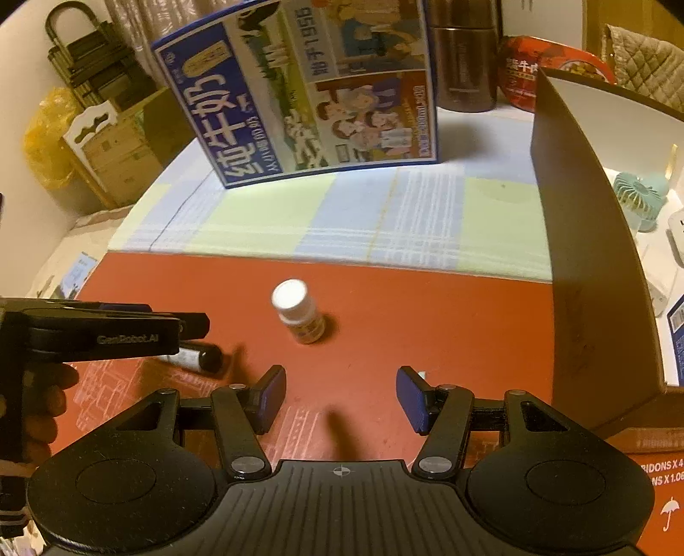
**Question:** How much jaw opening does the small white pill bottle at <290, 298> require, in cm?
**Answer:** 2.6 cm

